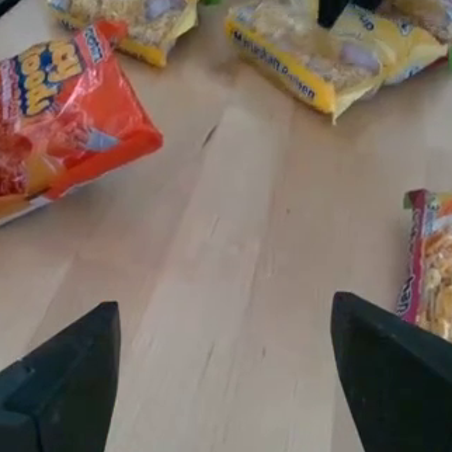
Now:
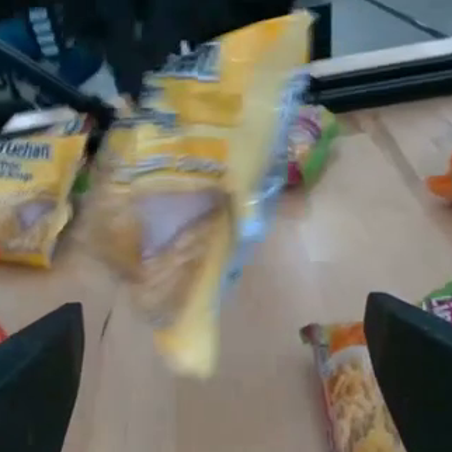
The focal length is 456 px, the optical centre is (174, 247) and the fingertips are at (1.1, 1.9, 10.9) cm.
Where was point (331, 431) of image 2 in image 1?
[417, 278]
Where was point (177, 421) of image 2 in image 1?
[267, 233]
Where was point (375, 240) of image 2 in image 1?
out of view
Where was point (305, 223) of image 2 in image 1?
[431, 108]
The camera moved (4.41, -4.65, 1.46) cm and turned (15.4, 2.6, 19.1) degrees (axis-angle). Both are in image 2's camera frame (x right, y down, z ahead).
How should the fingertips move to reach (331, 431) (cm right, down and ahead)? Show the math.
In image 1: (417, 278)
Lens distortion: small
With the camera's turn undone = (417, 278) rotated by (-15.4, -2.6, -19.1) degrees = (415, 321)
Parallax in y = 321 - 431 = -110 px
Pixels from centre = 321 - 247 = 74 px
Depth = (focal length * move down - pixels from centre * move ahead) / parallax = (456 * (-4.65) - 74 * 1.46) / (-110) = (-2120.4 - 108.04) / (-110) = -2228.44 / (-110) = 20.3 cm
Right of the camera ≈ 7.1 cm
Down from the camera ≈ 8.3 cm
From the fingertips = (right, down, depth) - fingertips = (7.1, 8.3, 20.3) - (1.1, 1.9, 10.9) = (6.0, 6.4, 9.4) cm
Between the fingers? no
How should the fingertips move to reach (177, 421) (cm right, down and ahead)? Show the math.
In image 1: (267, 233)
Lens distortion: small
With the camera's turn undone = (267, 233) rotated by (-15.4, -2.6, -19.1) degrees = (258, 328)
Parallax in y = 328 - 421 = -93 px
Pixels from centre = 328 - 247 = 81 px
Depth = (focal length * move down - pixels from centre * move ahead) / parallax = (456 * (-4.65) - 81 * 1.46) / (-93) = (-2120.4 - 118.26) / (-93) = -2238.66 / (-93) = 24.1 cm
Right of the camera = (x - centre x) * depth / focal length = (177 - 174) * 24.1 / 456 = 0.2 cm
Down from the camera = (y - centre y) * depth / focal length = (421 - 247) * 24.1 / 456 = 9.2 cm
From the fingertips = (right, down, depth) - fingertips = (0.2, 9.2, 24.1) - (1.1, 1.9, 10.9) = (-0.9, 7.3, 13.2) cm
Between the fingers? no
